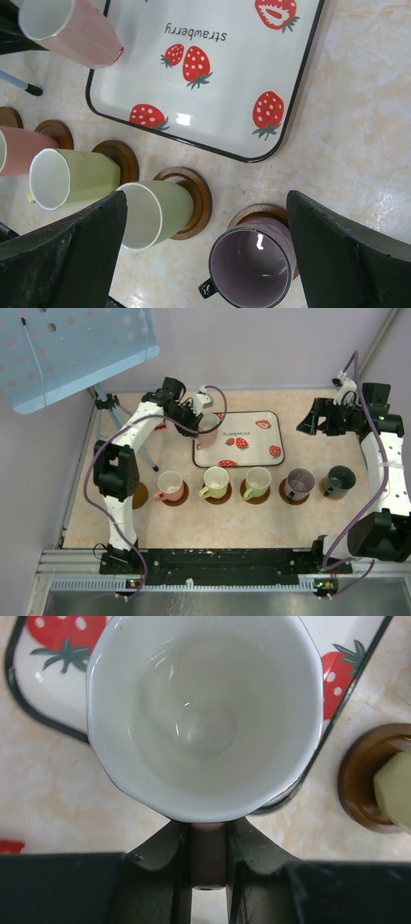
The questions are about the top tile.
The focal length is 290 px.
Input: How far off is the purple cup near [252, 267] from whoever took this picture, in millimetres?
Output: approximately 377 millimetres
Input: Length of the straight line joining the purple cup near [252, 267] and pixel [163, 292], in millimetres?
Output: approximately 165 millimetres
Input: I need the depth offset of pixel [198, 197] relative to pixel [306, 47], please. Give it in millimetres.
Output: approximately 64 millimetres
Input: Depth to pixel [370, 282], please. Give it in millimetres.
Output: approximately 70 millimetres
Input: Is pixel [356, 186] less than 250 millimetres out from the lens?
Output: no
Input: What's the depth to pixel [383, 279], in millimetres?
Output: approximately 65 millimetres
